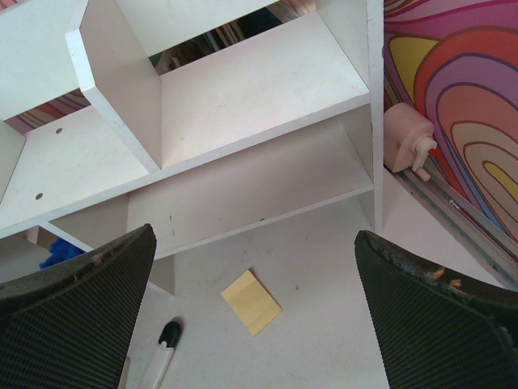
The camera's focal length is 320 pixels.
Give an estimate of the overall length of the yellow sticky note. 3.0 in
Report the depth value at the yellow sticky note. 17.6 in
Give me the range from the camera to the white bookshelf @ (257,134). 10.3 in
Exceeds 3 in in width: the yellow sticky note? No
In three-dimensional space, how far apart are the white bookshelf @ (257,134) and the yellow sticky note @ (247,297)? 10.5 in
